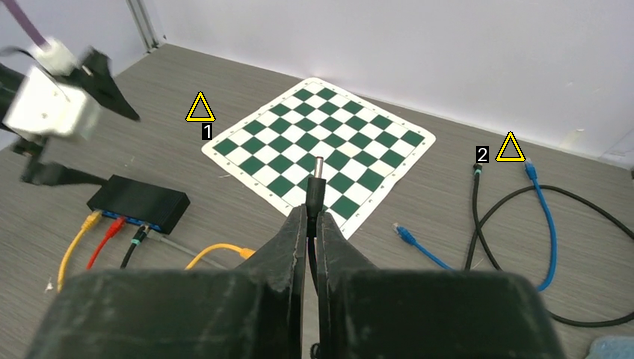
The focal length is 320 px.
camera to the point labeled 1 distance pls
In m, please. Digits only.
0.70
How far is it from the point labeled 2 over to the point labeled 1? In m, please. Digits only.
0.65
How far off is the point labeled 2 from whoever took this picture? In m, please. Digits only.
0.63
